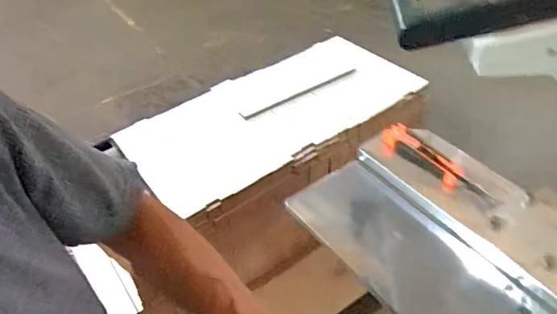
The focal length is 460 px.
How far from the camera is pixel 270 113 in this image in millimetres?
1416

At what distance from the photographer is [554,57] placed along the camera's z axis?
1.263 feet

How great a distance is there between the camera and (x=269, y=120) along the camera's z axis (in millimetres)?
1451

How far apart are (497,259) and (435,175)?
0.13m

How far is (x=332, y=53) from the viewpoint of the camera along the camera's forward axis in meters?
1.59

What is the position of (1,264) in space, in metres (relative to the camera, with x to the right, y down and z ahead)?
(-0.150, 0.058, 0.249)

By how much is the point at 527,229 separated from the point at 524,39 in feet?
0.90

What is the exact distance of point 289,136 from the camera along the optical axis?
4.670 feet

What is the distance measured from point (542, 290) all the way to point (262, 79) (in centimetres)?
113.1

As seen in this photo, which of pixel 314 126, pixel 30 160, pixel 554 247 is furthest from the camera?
pixel 314 126

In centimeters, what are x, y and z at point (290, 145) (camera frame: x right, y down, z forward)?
(3.9, -3.6, 142.6)

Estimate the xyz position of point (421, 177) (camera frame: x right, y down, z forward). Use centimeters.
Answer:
(19.3, 2.8, 62.1)

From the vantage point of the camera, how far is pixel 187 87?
94.17 inches

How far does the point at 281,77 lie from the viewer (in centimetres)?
151.3

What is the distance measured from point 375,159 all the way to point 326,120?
2.467 feet

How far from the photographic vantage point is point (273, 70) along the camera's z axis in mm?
1535

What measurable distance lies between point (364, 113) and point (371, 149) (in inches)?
29.19

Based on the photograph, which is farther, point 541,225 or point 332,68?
point 332,68

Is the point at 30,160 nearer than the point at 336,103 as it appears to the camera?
Yes

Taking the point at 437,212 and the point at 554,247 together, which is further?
the point at 437,212

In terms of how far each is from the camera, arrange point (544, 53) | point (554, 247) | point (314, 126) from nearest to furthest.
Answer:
1. point (544, 53)
2. point (554, 247)
3. point (314, 126)

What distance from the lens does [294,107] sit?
55.38 inches
